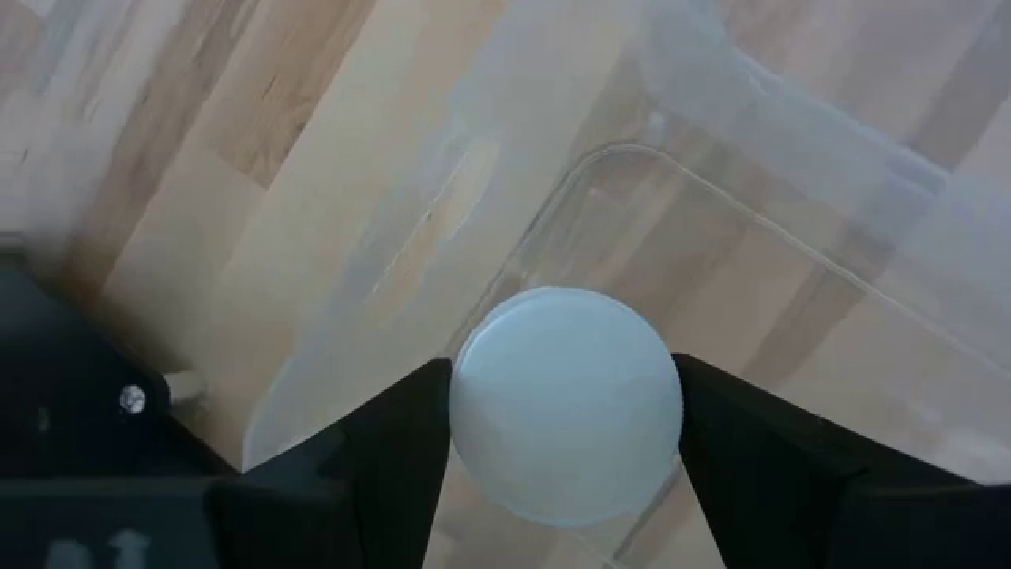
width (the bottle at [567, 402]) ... 5 centimetres
